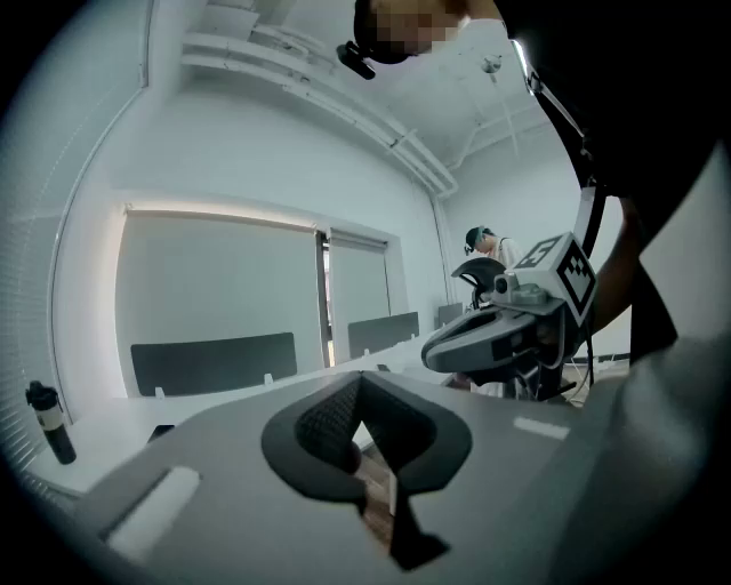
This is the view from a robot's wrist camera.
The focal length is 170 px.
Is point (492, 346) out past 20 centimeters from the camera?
nope
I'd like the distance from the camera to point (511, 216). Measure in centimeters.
approximately 172 centimeters
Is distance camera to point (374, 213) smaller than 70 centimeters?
nope
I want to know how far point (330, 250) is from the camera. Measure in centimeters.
approximately 137 centimeters
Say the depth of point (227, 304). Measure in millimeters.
approximately 831 millimeters
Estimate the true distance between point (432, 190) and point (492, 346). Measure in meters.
approximately 2.75 meters
